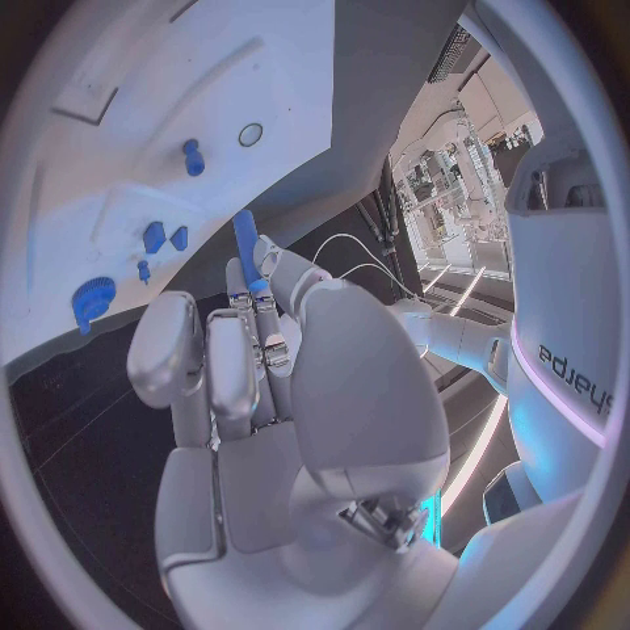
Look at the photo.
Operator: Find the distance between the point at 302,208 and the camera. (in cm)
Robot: 37.1 centimeters
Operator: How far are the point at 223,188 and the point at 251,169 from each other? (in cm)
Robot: 3.4 centimeters
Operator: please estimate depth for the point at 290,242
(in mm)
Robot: 609 millimeters
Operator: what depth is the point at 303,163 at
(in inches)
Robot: 8.3 inches
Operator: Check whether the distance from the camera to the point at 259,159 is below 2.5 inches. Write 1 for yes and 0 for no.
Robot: 0
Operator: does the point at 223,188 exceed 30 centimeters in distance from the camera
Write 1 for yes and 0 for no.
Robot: 0
